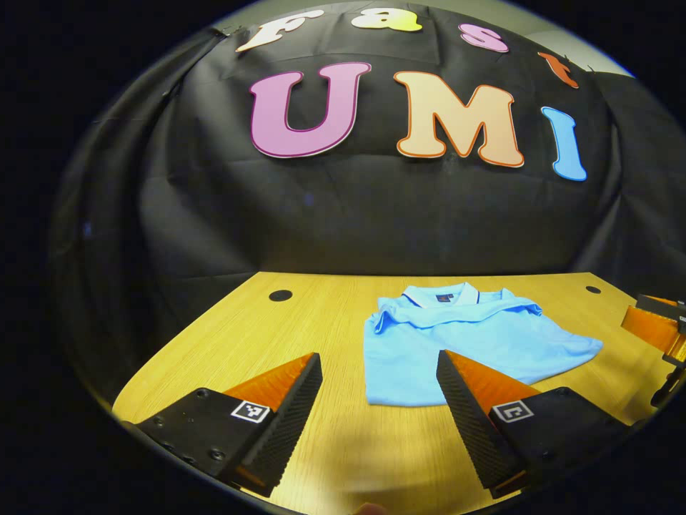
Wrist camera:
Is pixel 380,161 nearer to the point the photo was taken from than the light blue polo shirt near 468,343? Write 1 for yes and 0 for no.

0

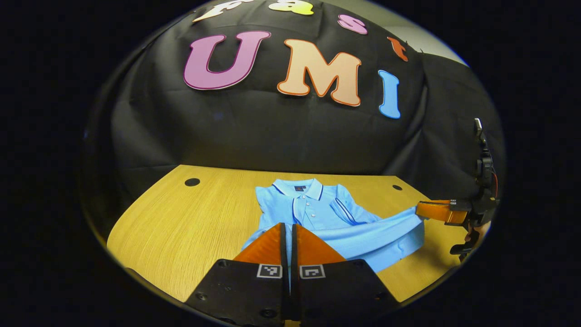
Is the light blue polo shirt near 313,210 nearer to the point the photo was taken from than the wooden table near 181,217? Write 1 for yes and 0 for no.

0

